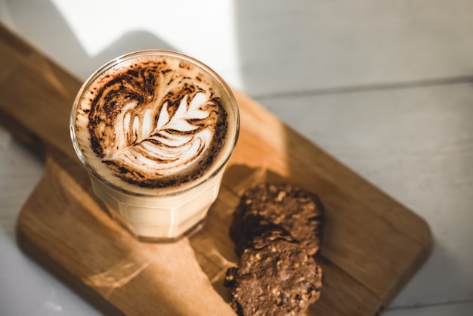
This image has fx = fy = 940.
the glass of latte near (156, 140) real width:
87 mm
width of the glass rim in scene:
90 mm
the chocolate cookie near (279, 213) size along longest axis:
51 mm
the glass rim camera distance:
510 mm
